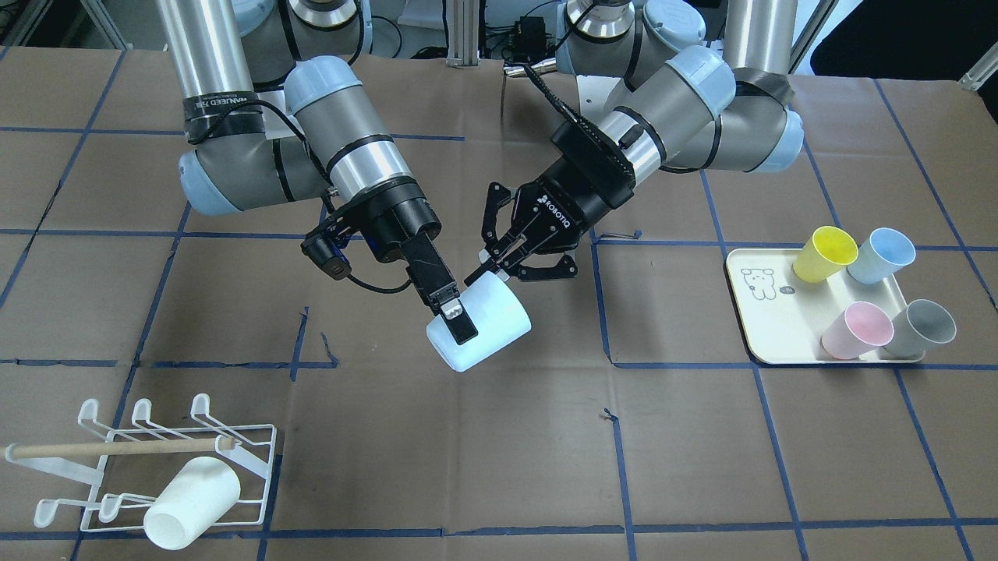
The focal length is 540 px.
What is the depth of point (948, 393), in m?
0.869
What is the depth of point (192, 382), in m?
0.824
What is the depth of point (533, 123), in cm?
110.8
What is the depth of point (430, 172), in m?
1.037
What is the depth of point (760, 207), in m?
1.043
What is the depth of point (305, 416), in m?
0.801
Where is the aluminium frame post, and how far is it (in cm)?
(462, 15), 109.1 cm
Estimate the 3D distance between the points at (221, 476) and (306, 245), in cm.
33.0
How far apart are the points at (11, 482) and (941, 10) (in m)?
2.856
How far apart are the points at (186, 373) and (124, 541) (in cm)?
23.3
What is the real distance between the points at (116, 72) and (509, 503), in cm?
118.1
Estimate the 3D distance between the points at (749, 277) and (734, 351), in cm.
14.9
